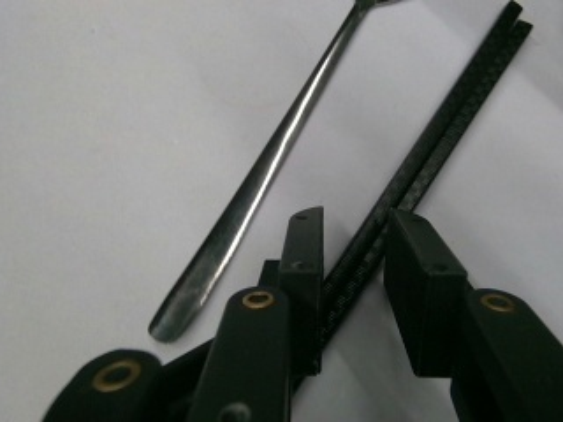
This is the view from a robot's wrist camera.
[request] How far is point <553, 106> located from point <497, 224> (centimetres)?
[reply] approx 5.0 cm
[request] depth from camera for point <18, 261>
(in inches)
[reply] The camera is 4.6 in from point <18, 261>.
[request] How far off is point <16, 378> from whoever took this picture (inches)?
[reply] Around 4.1 in.
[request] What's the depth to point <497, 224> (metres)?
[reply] 0.110 m, roughly.
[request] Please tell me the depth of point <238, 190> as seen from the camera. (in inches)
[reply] Maybe 4.7 in.
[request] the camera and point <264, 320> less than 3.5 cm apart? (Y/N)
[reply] N.
